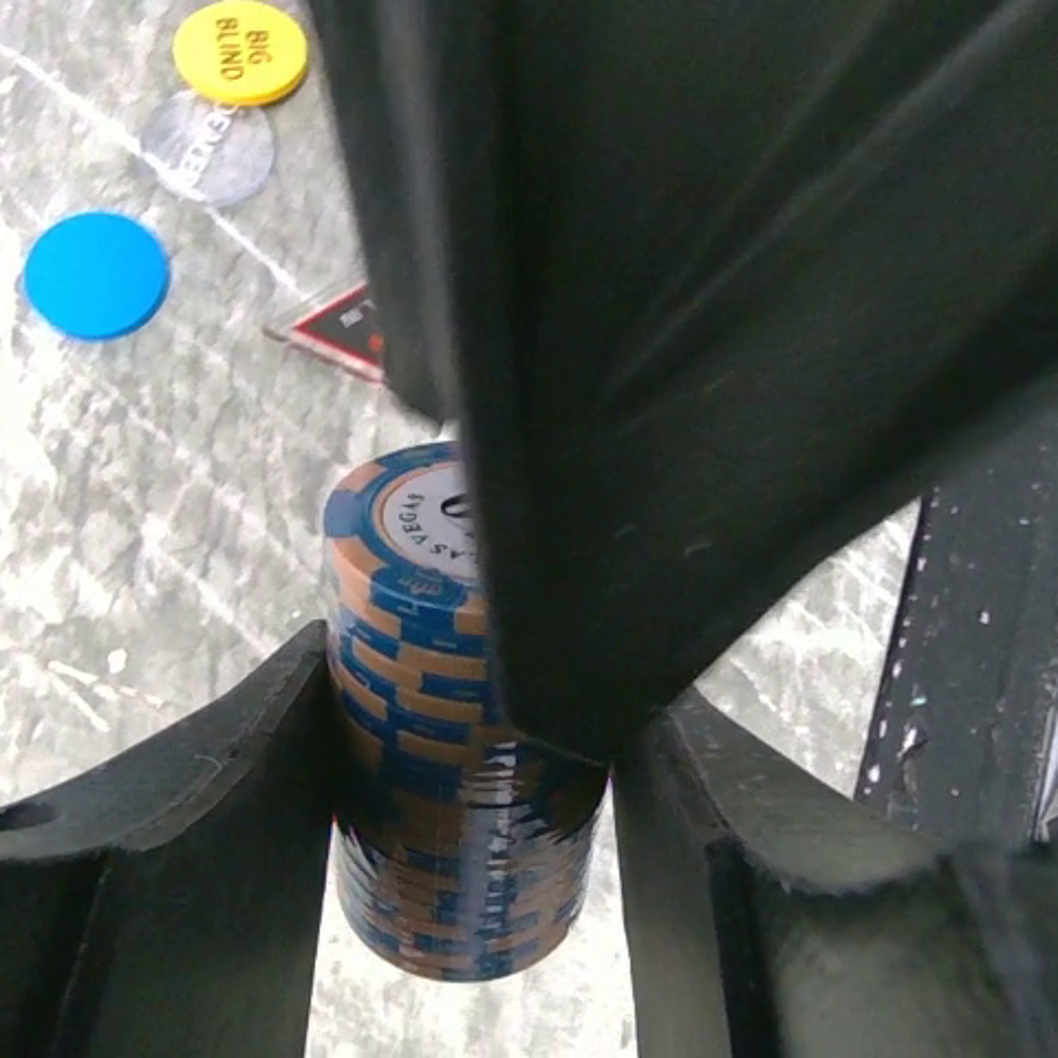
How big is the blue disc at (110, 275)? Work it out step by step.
True span: about 5.1 cm
Edges: (25, 275), (168, 275)
Apparent span = 168 - 25 = 143 px
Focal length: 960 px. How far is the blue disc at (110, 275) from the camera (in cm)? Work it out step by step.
Distance = focal length * true span / apparent span = 960 * 5.1 / 143 = 34.2 cm
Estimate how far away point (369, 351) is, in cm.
35.2
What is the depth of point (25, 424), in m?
0.34
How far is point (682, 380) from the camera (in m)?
0.06
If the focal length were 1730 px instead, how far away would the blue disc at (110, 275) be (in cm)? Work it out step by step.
Distance = focal length * true span / apparent span = 1730 * 5.1 / 143 = 61.7 cm
